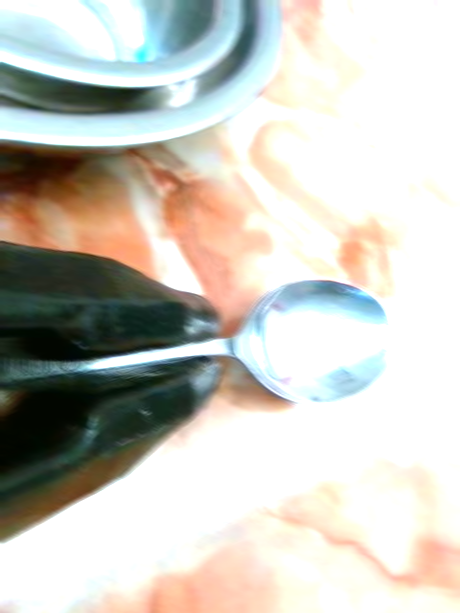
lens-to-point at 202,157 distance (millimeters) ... 145
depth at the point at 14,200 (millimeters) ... 100
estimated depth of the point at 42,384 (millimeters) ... 66
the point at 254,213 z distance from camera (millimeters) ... 147
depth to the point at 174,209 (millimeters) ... 130
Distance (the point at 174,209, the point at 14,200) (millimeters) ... 48
